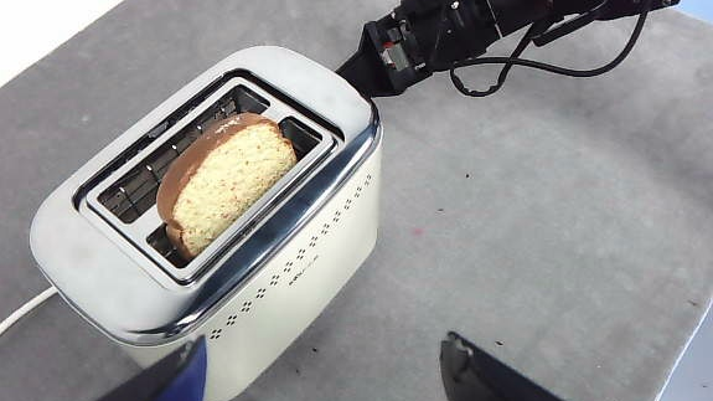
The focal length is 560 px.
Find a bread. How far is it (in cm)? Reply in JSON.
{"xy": [239, 157], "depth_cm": 37.2}
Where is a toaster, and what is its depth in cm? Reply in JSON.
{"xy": [248, 294], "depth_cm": 37.6}
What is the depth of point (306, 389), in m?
0.499
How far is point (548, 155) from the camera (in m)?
0.616
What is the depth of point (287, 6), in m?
0.757
